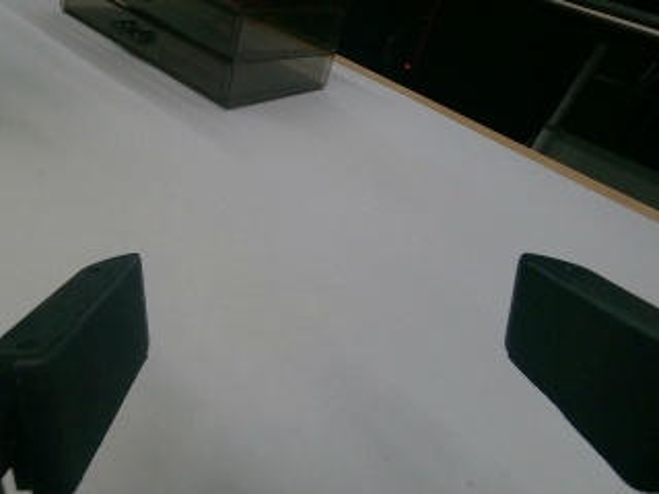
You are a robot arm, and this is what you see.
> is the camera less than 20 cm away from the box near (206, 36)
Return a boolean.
false
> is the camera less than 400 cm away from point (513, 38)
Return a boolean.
true
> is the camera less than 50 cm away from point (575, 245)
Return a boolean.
true
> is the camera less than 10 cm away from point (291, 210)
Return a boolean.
false
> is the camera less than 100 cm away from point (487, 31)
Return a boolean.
false
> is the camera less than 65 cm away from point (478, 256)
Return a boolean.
true
